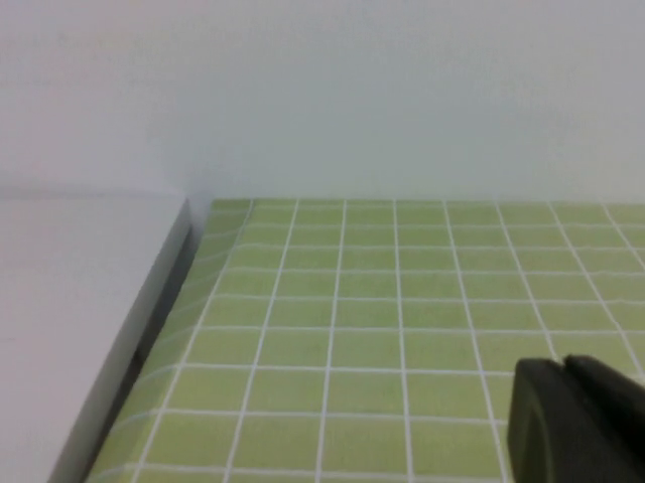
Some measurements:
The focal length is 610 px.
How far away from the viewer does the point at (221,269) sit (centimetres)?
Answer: Approximately 51.8 cm.
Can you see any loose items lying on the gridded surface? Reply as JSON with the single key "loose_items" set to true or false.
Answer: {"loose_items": false}
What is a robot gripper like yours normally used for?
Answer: It is normally used for grasping, holding and moving objects.
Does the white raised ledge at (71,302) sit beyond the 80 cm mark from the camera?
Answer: No.
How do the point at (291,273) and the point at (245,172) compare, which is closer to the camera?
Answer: The point at (291,273).
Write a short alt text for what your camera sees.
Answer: A green surface marked with a grid of white lines lies in front of a plain pale wall, with a raised white ledge on the left and a dark shape at the lower right.
